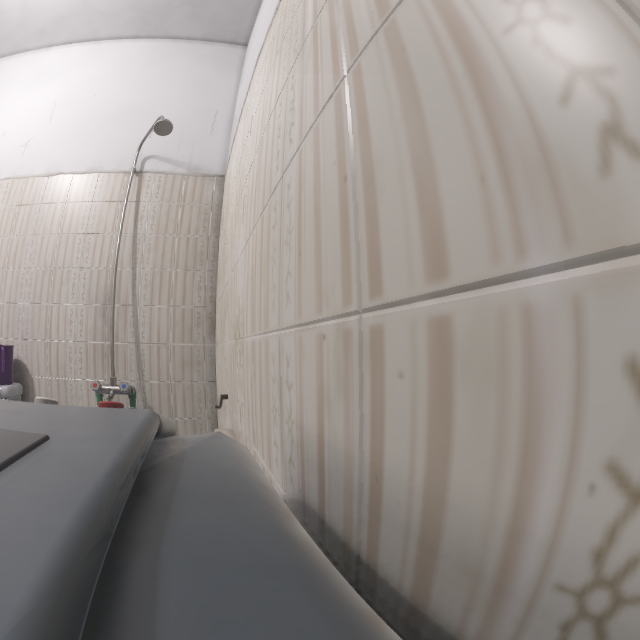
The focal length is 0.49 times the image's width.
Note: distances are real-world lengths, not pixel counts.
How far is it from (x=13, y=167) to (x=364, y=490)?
2.006 metres

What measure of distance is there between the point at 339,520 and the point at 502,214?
0.589 feet

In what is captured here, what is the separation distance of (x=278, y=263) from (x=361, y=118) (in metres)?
0.175

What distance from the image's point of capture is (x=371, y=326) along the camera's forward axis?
0.141 meters

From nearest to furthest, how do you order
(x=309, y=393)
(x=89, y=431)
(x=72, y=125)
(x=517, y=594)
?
1. (x=517, y=594)
2. (x=89, y=431)
3. (x=309, y=393)
4. (x=72, y=125)

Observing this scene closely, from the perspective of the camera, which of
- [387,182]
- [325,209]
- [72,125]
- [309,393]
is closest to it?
[387,182]

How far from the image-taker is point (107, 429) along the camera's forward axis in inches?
3.41

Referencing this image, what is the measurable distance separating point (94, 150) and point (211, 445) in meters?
1.719

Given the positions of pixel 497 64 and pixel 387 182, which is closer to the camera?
pixel 497 64

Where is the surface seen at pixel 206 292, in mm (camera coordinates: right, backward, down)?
(-498, -1312, -121)

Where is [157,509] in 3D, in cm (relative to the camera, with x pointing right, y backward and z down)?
(-4.3, -6.5, 5.1)

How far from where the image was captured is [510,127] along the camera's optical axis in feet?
0.218

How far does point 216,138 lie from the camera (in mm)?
1373

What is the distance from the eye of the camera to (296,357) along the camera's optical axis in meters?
0.242

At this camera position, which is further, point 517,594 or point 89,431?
point 89,431

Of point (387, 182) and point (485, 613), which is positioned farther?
point (387, 182)

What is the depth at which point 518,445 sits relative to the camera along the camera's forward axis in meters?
0.067

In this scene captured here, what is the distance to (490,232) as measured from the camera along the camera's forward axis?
0.259 ft

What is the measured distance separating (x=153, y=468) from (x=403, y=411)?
9.8 cm

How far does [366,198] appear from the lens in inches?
5.73

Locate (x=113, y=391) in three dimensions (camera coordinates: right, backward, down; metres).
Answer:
(-0.788, -0.995, 0.273)

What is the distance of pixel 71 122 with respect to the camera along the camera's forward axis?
1060 millimetres

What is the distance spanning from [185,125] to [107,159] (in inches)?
17.38
